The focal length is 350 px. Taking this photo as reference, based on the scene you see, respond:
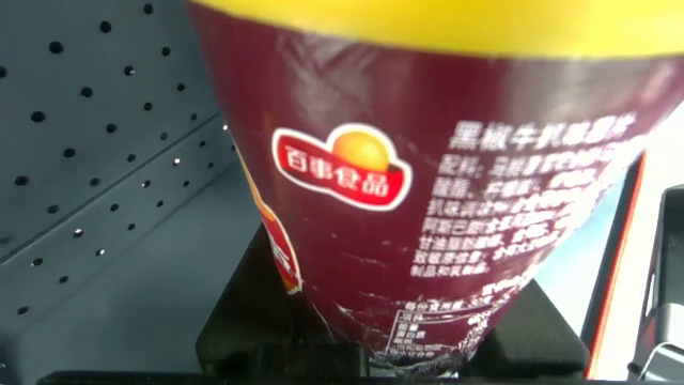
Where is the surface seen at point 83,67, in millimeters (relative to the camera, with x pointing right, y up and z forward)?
(-127, 64, 171)

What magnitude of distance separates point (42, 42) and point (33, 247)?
110 millimetres

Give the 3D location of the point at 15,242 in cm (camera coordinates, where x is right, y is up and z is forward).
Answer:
(-17.2, -2.4, 18.2)

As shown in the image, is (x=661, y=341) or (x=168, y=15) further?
(x=661, y=341)

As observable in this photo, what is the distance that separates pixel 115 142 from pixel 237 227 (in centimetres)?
9.7

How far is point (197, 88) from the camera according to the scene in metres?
0.23

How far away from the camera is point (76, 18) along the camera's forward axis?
159mm

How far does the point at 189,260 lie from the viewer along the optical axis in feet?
0.80

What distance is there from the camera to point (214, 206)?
0.891 feet

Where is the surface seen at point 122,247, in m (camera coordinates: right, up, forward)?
(-0.151, -0.035, 0.239)

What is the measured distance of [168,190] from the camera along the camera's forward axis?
252mm

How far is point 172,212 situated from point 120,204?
4.3cm

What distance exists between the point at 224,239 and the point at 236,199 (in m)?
0.04

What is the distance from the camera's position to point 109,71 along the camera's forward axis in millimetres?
181

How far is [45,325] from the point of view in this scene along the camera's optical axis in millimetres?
209

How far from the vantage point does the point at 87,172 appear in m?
0.20

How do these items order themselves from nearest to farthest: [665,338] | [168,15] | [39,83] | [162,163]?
[39,83] < [168,15] < [162,163] < [665,338]

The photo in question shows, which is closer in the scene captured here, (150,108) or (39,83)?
(39,83)

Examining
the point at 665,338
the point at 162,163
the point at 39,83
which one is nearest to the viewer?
the point at 39,83

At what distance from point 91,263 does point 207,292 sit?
76 mm

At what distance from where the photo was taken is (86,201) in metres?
0.20

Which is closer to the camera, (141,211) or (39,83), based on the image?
(39,83)

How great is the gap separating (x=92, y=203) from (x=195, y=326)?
97 mm
